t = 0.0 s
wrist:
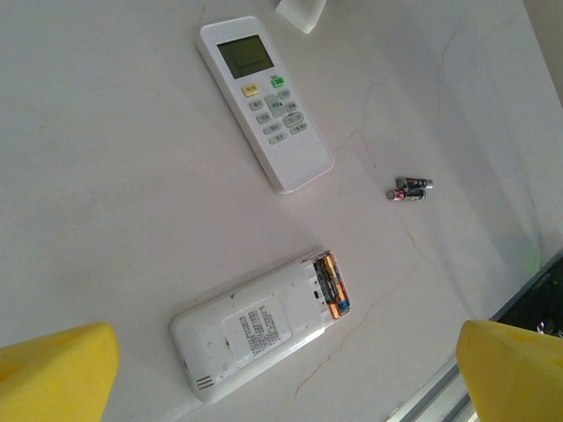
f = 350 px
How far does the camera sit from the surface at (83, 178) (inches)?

8 inches

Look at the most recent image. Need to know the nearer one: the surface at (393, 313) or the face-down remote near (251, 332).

The face-down remote near (251, 332)

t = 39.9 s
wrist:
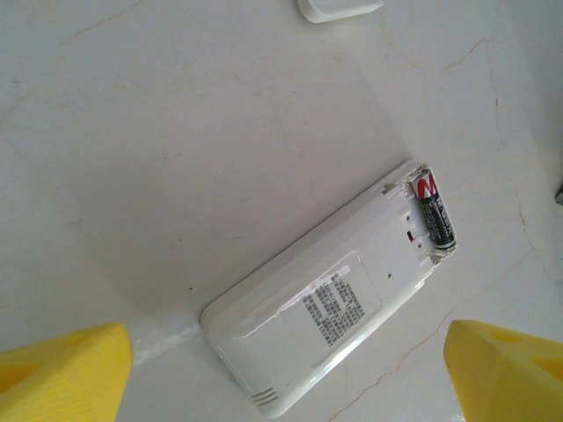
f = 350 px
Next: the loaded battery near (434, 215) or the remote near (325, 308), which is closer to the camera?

The remote

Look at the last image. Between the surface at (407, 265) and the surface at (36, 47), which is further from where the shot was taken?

The surface at (407, 265)

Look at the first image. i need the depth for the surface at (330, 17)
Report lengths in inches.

13 inches

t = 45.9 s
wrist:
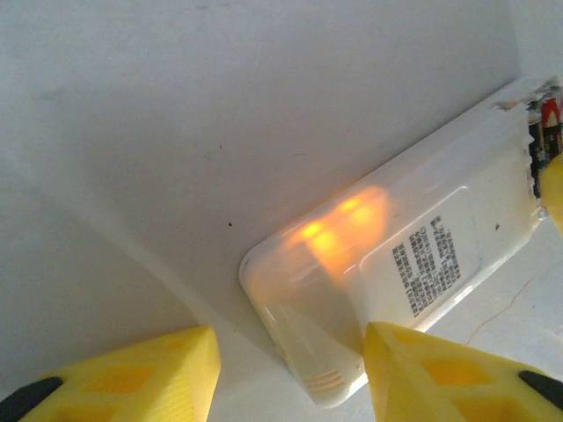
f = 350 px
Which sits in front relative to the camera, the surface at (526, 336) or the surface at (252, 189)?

The surface at (252, 189)

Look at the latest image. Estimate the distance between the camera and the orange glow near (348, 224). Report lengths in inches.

3 inches

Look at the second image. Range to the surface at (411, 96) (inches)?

7 inches

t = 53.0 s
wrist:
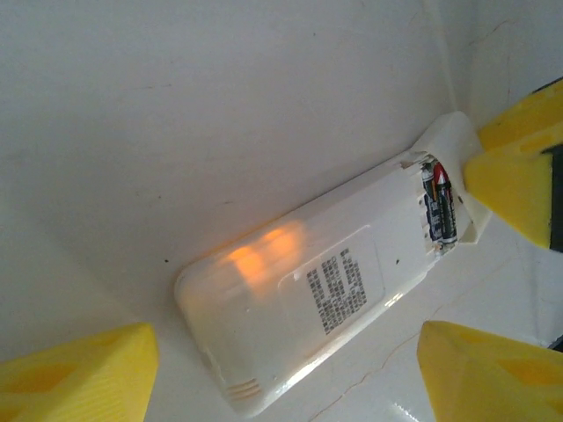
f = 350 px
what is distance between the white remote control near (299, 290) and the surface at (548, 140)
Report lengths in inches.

4 inches

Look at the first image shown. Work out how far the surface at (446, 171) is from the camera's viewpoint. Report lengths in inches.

14 inches

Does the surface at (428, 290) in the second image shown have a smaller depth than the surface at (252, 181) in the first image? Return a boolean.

True

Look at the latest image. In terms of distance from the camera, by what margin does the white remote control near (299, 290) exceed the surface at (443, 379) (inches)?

1 inch

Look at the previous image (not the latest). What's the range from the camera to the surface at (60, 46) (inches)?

3 inches

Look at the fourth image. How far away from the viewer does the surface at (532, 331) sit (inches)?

10 inches

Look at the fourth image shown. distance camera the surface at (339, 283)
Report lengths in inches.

5 inches

